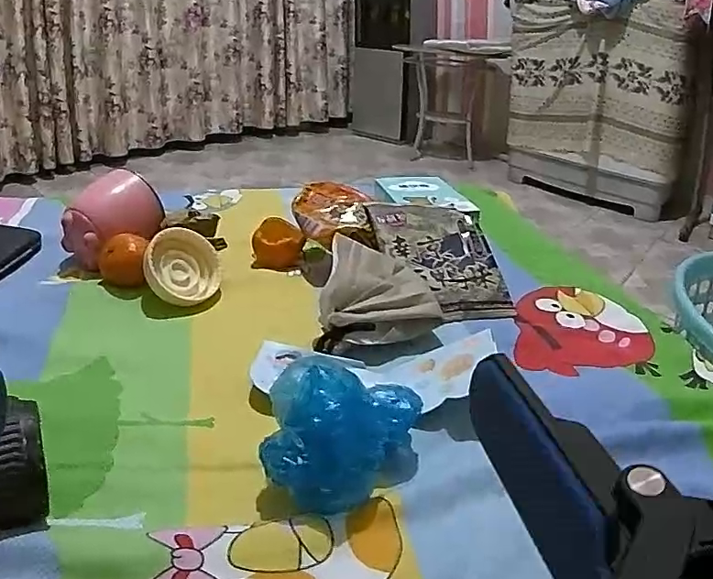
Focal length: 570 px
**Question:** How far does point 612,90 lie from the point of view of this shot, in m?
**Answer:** approx. 1.97 m

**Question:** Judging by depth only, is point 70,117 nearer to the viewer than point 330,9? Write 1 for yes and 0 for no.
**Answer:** 1

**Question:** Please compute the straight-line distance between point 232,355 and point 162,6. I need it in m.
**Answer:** approx. 2.50 m

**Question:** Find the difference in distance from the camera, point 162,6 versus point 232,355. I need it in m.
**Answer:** approx. 1.94 m

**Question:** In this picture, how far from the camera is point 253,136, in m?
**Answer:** approx. 2.99 m

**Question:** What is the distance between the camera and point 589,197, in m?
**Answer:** approx. 2.27 m

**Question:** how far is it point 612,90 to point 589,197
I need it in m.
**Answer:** approx. 0.48 m

